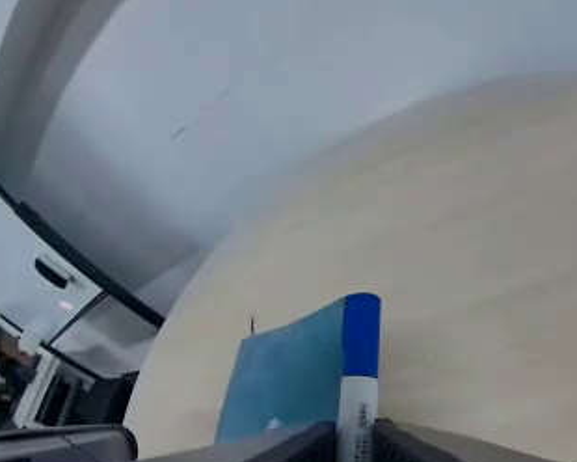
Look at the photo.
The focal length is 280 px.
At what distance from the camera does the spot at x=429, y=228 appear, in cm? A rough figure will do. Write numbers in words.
Twenty-seven centimetres.
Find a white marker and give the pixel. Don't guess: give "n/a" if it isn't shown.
x=358, y=364
